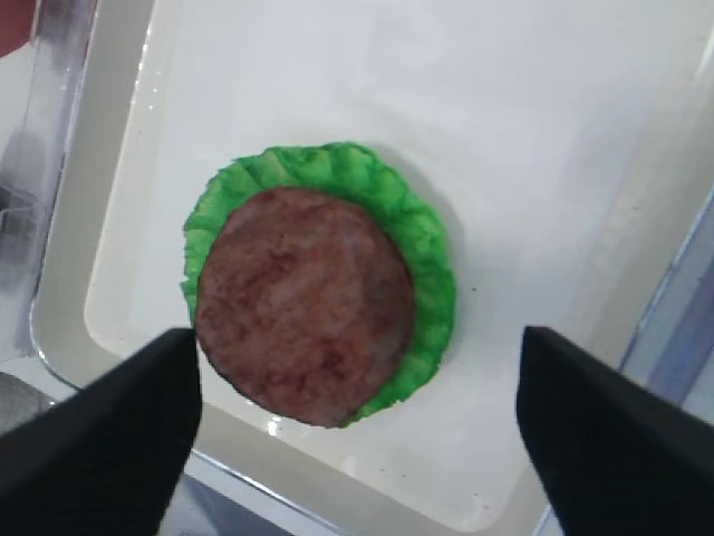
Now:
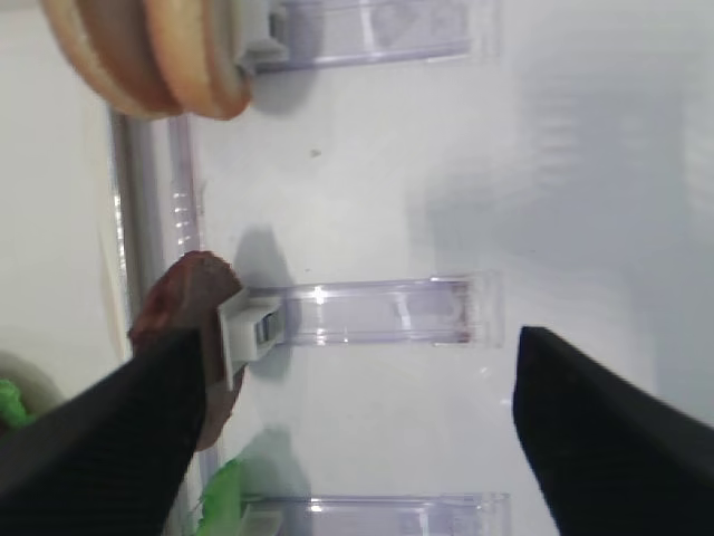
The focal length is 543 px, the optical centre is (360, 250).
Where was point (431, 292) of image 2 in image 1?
out of view
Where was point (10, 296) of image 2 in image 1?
[464, 93]
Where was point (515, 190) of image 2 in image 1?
out of view
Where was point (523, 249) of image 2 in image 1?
out of view
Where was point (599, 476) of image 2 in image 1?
on the gripper
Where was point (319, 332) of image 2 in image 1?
out of view
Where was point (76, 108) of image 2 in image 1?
out of view
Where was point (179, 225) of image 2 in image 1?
out of view
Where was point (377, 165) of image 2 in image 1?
out of view
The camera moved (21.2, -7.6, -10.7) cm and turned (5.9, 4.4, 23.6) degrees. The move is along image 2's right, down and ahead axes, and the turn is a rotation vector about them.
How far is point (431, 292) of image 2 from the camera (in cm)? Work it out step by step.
Match in image 1: out of view, so can't triangulate
Depth: about 29.5 cm
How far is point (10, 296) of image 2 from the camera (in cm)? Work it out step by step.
Match in image 1: (464, 93)
Lens distortion: small
With the camera's turn undone = (464, 93) rotated by (-5.9, -4.4, -23.6) degrees = (363, 133)
Shift in x = 363 - 10 = 353 px
Pixels from centre = 363 - 360 = 3 px
Depth = (focal length * move right - pixels from centre * move ahead) / shift = (543 * 21.2 - 3 * (-10.7)) / 353 = (11511.6 - (-32.1)) / 353 = 11543.7 / 353 = 32.7 cm
